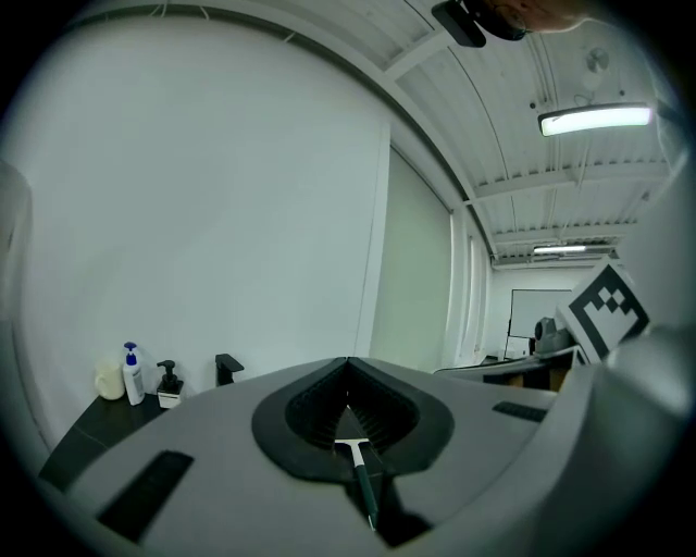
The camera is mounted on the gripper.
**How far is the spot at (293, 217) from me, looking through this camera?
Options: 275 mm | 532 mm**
532 mm

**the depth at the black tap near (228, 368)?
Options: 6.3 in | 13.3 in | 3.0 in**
13.3 in

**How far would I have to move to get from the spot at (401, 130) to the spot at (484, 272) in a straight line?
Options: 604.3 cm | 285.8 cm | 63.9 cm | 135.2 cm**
285.8 cm

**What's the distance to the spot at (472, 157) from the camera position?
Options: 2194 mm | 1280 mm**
1280 mm

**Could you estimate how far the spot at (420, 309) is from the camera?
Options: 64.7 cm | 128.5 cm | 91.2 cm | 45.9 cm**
128.5 cm

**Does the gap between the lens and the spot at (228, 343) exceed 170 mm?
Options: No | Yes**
Yes

